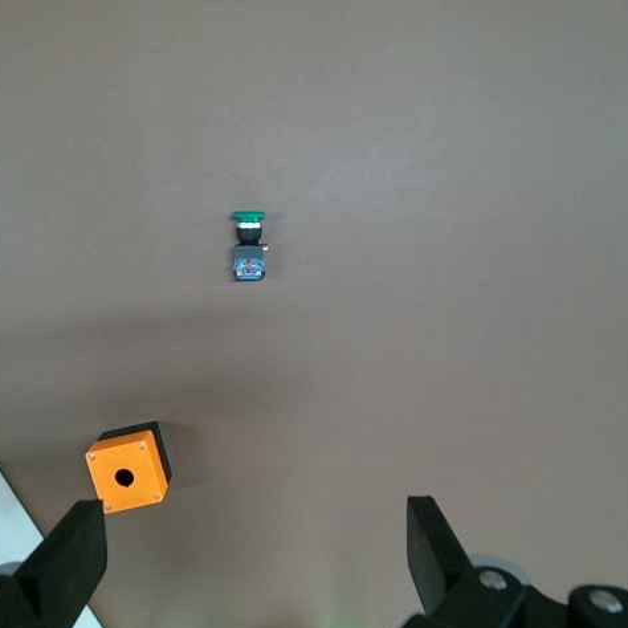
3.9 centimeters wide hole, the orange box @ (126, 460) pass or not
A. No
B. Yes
A
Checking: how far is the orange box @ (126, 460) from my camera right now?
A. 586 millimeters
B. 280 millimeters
A
